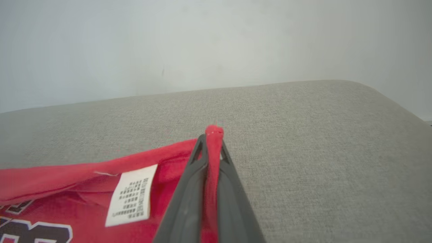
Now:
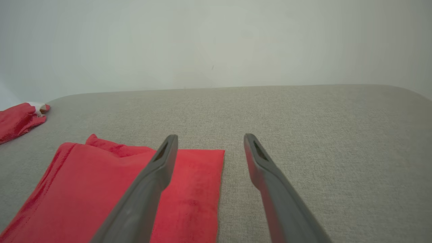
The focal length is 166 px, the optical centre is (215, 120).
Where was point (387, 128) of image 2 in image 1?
[328, 130]
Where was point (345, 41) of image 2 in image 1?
[295, 37]
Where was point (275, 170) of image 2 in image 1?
on the gripper
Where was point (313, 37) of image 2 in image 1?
[262, 34]
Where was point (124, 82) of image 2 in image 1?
[65, 93]
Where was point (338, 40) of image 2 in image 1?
[287, 36]
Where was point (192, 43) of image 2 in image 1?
[135, 45]
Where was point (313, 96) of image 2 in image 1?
[257, 97]
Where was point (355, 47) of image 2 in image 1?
[305, 42]
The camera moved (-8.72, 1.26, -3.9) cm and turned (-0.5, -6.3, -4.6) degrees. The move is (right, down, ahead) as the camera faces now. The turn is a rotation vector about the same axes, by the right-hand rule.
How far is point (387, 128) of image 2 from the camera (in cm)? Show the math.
Match in image 1: (328, 130)
Lens distortion: too large to triangulate
Depth by eye ≈ 24.0 cm
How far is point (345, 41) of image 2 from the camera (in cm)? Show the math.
Match in image 1: (295, 37)
Lens distortion: too large to triangulate
Depth by eye ≈ 46.1 cm
